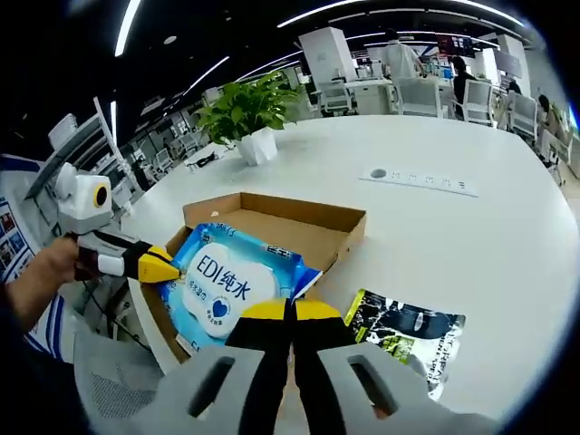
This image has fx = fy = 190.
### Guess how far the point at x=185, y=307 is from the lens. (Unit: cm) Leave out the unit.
15.0

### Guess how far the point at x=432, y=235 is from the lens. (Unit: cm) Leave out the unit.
25.0

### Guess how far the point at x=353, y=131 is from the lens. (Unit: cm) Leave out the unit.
68.5

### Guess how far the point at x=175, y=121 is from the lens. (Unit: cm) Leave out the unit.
525.8

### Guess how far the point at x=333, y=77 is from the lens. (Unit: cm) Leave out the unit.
427.5

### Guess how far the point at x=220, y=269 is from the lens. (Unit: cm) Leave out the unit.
16.1

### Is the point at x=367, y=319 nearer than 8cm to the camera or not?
nope

